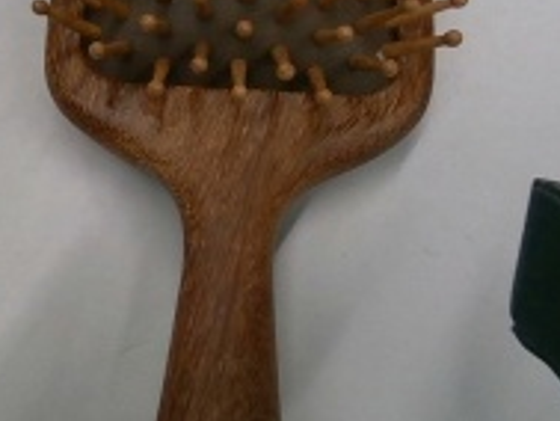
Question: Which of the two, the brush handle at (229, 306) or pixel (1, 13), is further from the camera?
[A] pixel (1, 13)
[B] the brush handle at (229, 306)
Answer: [A] pixel (1, 13)

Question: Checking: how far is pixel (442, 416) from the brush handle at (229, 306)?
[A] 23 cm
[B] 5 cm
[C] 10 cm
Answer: [B] 5 cm

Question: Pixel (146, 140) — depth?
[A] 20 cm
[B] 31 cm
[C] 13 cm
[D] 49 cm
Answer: [C] 13 cm

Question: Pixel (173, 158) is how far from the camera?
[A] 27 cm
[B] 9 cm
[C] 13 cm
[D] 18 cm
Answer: [C] 13 cm

